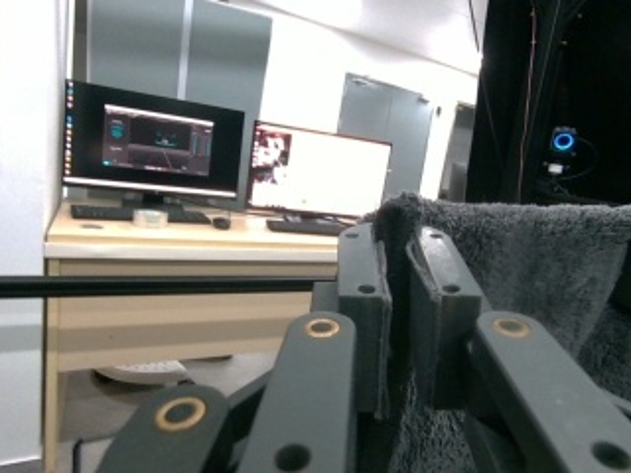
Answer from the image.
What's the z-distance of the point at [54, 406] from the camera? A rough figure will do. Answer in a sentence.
The point at [54, 406] sits about 1.3 m away.
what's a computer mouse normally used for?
Moving the pointer and clicking on a computer
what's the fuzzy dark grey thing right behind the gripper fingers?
It's a dark grey towel or similar fluffy cloth.
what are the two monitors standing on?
They're standing on the desk with the light wood-look top.
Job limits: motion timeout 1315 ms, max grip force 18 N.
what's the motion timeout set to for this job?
The motion timeout is 1315 ms.
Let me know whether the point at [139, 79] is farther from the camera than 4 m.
No.
